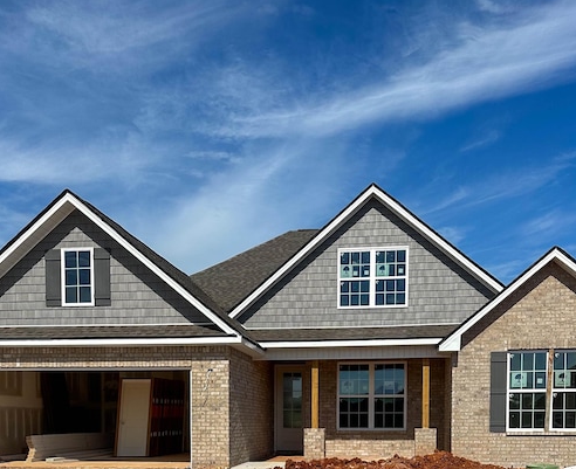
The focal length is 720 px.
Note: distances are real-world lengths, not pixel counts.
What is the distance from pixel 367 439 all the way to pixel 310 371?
216 centimetres

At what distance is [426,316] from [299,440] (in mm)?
4791

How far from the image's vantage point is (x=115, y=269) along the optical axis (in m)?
15.9

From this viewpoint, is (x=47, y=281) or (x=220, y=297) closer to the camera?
(x=47, y=281)

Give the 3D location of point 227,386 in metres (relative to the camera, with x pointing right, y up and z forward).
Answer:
(-1.25, -3.16, 14.81)

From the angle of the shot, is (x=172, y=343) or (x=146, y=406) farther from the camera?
(x=146, y=406)

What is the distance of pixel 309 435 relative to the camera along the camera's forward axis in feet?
54.8

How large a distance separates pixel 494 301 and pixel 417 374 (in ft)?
10.5

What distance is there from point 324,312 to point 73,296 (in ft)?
19.7

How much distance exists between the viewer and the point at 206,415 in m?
14.9

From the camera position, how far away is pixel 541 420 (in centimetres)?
1521

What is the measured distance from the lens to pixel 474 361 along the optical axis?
50.9 feet

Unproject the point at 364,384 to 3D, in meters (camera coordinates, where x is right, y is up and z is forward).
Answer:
(1.91, -3.73, 17.68)

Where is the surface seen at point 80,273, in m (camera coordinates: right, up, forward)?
(-4.63, -0.87, 16.00)

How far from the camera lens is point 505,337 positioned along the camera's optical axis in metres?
15.4

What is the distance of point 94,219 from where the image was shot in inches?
616

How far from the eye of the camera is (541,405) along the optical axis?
15212 millimetres

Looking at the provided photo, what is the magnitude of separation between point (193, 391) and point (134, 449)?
3888mm

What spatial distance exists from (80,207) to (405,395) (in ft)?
29.2

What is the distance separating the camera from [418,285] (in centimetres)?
1741

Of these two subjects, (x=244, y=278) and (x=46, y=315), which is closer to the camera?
(x=46, y=315)
